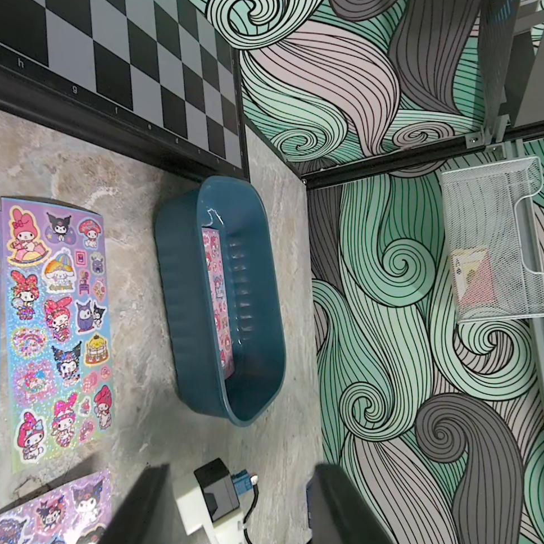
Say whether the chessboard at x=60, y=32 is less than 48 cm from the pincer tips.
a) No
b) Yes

b

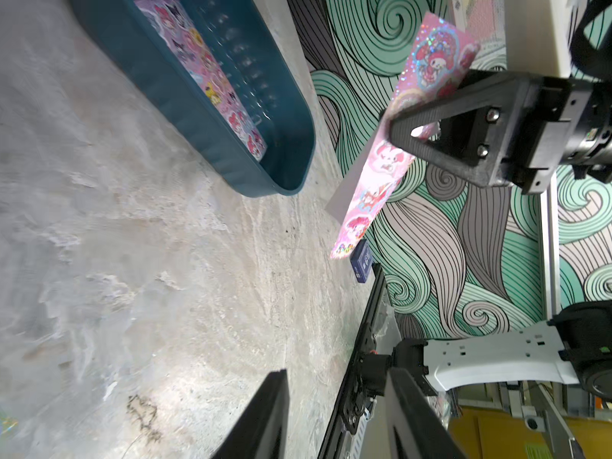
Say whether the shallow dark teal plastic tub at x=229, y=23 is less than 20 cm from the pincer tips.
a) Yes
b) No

b

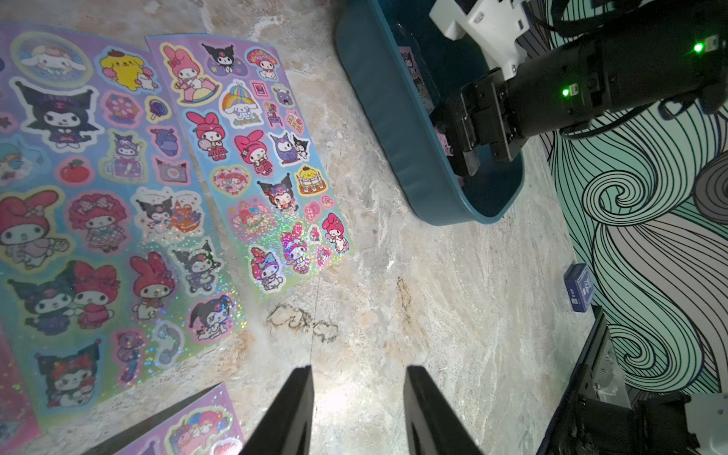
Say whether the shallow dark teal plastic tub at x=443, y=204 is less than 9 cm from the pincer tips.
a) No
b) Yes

a

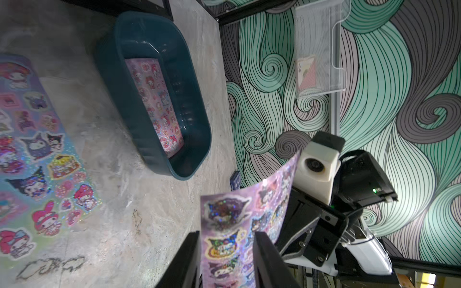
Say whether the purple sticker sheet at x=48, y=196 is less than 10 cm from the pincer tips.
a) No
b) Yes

a

